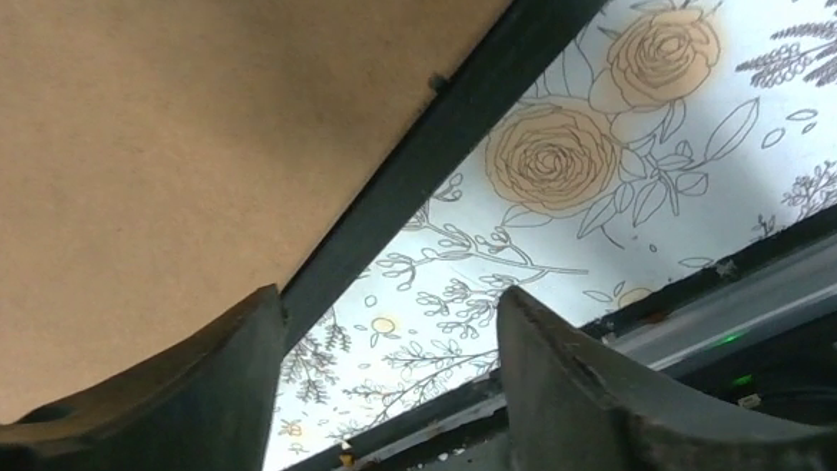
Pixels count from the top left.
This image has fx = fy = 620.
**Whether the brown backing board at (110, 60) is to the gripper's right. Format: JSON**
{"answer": false}

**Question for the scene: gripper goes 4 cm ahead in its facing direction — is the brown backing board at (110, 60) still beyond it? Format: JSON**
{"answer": true}

